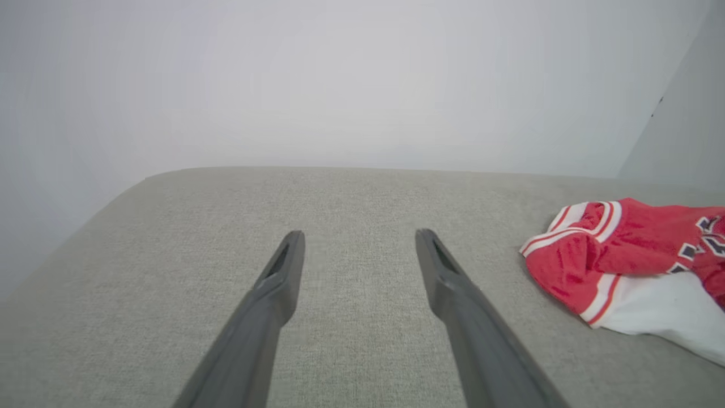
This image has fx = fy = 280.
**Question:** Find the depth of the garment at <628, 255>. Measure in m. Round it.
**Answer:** 0.24 meters.

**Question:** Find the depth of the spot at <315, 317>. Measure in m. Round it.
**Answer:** 0.22 meters.

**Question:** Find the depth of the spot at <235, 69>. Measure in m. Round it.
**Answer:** 0.50 meters.

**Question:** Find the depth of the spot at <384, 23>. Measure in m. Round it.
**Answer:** 0.47 meters.

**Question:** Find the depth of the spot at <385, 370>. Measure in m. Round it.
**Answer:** 0.19 meters.

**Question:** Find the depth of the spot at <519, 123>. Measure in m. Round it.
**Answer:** 0.59 meters.

